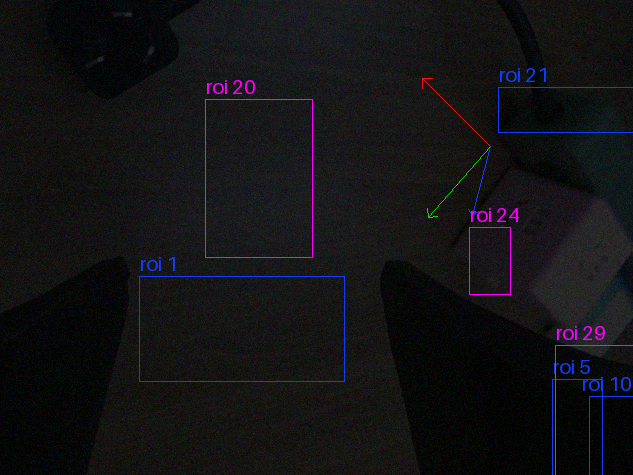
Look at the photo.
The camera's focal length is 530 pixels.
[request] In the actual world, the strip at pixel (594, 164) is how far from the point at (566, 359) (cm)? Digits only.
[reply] 21.7
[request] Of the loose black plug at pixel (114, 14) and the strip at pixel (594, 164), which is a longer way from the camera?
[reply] strip
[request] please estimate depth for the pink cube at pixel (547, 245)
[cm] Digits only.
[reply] 27.9
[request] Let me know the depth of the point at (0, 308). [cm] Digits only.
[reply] 19.7
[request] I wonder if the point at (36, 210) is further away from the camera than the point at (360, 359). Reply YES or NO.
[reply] NO.
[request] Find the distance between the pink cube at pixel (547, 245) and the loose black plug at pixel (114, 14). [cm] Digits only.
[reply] 23.1
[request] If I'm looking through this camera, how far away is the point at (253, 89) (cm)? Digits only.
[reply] 21.6
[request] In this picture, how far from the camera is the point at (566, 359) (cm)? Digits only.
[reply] 8.2
